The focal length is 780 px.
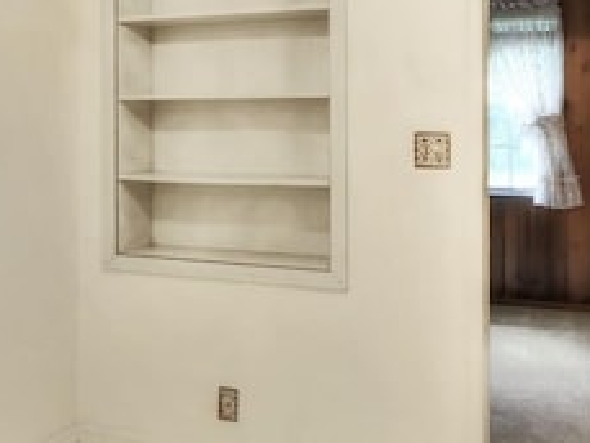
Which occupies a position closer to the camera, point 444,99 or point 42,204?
point 444,99

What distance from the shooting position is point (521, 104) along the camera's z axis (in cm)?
538

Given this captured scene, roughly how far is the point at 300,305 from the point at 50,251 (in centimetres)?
104

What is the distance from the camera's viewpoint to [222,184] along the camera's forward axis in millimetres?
3100

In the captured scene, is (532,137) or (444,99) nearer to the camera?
(444,99)

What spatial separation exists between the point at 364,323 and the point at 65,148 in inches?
55.4

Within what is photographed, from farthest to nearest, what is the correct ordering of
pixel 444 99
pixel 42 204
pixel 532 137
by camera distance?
pixel 532 137
pixel 42 204
pixel 444 99

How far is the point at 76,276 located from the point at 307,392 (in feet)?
3.60

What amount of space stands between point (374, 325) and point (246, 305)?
511mm

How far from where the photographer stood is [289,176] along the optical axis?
123 inches

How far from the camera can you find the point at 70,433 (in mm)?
3343

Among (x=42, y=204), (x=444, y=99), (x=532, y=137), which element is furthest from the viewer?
(x=532, y=137)

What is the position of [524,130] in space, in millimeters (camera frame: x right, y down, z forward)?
(1624, -658, 5395)

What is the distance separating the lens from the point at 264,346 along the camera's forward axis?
2989mm

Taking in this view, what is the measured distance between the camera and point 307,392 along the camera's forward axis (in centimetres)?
294

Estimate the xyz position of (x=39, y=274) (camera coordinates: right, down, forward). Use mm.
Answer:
(-991, 191, 3110)

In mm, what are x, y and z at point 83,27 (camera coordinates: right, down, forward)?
(-876, -817, 3182)

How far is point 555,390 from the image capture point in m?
4.00

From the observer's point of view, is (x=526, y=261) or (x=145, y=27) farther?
(x=526, y=261)

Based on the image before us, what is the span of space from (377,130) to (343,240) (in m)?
0.41

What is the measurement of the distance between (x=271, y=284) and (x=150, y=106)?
101 centimetres

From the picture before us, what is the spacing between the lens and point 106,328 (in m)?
3.29

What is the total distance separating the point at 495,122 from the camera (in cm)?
552
